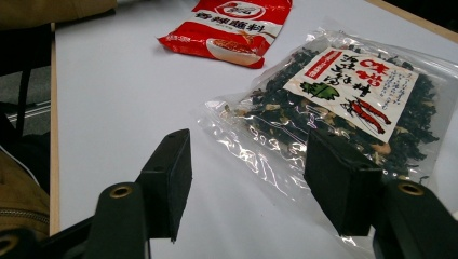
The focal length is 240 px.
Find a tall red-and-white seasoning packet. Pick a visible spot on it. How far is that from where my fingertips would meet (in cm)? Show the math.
Where the fingertips would meet: pixel (247, 143), depth ≈ 11.2 cm
Tall red-and-white seasoning packet: pixel (229, 31), depth ≈ 33.5 cm
Ahead = object depth − fingertip depth = 33.5 − 11.2 = 22.3 cm
Right of the fingertips ≈ -0.8 cm
Down from the fingertips ≈ -14.6 cm
Straight-line distance = √(ahead² + right² + down²) = √(22.3² + (-0.8)² + (-14.6)²) = 26.7 cm
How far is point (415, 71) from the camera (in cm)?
25.8
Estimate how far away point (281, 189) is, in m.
0.182
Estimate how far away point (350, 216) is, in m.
0.072
